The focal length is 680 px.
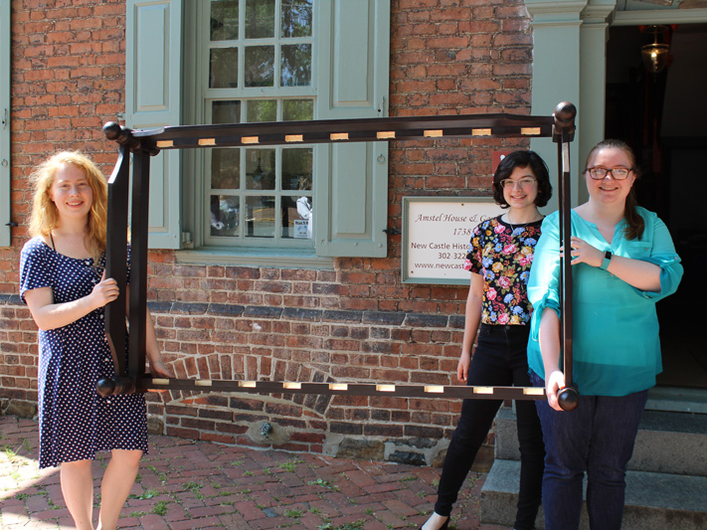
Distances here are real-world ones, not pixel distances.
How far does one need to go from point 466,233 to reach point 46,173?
2.39 meters

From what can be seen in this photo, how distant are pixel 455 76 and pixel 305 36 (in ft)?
3.75

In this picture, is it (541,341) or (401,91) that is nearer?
(541,341)

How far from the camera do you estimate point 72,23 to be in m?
4.92

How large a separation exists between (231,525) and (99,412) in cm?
109

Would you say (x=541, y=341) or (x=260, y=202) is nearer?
(x=541, y=341)

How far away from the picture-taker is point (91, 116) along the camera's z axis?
4.89m

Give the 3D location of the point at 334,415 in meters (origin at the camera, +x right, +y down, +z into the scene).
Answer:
(-0.12, 0.99, 4.47)

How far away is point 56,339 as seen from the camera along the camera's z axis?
2707 millimetres

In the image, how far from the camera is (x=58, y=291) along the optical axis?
2.68 m

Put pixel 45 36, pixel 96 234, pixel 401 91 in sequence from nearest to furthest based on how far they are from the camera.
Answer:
pixel 96 234
pixel 401 91
pixel 45 36

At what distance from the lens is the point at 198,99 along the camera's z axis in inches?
190

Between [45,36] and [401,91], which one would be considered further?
[45,36]

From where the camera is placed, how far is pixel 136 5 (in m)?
4.72

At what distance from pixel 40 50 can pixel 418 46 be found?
9.30 feet

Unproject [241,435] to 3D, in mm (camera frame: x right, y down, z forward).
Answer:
(-772, 1170, 4682)

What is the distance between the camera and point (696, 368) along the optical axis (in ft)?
16.1

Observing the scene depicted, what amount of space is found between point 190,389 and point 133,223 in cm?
57

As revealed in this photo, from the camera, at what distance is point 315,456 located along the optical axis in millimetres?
4475

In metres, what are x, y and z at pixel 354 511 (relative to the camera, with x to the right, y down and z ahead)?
(0.01, 1.31, 3.61)

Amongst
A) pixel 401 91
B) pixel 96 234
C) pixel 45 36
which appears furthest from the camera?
pixel 45 36

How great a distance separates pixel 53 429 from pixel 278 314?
6.55 ft

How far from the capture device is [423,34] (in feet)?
13.8
